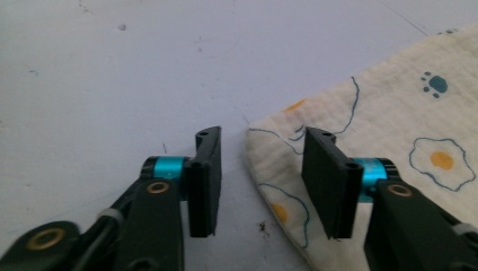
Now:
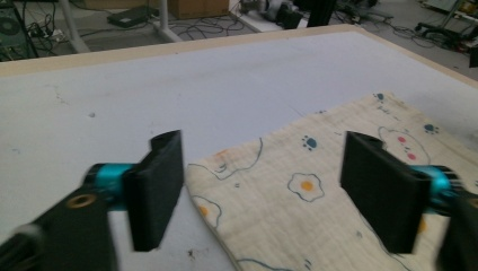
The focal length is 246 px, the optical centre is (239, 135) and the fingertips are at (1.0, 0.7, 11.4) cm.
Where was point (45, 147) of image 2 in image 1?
[67, 68]
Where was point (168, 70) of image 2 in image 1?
out of view
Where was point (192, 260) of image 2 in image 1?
[265, 237]
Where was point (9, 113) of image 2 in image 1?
[25, 25]
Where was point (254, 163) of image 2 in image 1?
[348, 122]
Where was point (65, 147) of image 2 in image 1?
[92, 69]
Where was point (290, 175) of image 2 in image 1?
[410, 142]
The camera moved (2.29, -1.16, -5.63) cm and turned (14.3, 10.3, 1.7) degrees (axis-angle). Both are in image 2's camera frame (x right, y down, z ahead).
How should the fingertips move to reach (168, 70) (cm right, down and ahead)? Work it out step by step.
Match in image 1: out of view, so can't triangulate
Depth ≈ 29.4 cm
Right of the camera = (x − centre x) × depth ÷ focal length = (168 − 239) × 29.4 ÷ 246 = -8.5 cm
Down from the camera = (y − centre y) × depth ÷ focal length = (70 − 135) × 29.4 ÷ 246 = -7.8 cm
From the fingertips = (right, down, depth) − fingertips = (-8.5, -7.8, 29.4) − (1.0, 0.7, 11.4) = (-9.5, -8.5, 18.0) cm
Between the fingers? no
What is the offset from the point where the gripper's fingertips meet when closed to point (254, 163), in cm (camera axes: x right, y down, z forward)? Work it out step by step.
Match in image 1: (348, 122)
Lens distortion: small
With the camera's turn undone = (348, 122) rotated by (-14.3, -10.3, -1.7) degrees = (300, 181)
Disparity in x = 300 − 254 = 46 px
Pixels from centre = 300 − 239 = 61 px
Depth = (focal length × move right − pixels from centre × move ahead) ÷ disparity = (246 × 2.29 − 61 × (-5.63)) ÷ 46 = (563.34 − (-343.43)) ÷ 46 = 906.77 ÷ 46 = 19.7 cm
Right of the camera = (x − centre x) × depth ÷ focal length = (254 − 239) × 19.7 ÷ 246 = 1.2 cm
Down from the camera = (y − centre y) × depth ÷ focal length = (163 − 135) × 19.7 ÷ 246 = 2.2 cm
From the fingertips = (right, down, depth) − fingertips = (1.2, 2.2, 19.7) − (1.0, 0.7, 11.4) = (0.2, 1.5, 8.3) cm
Between the fingers? no
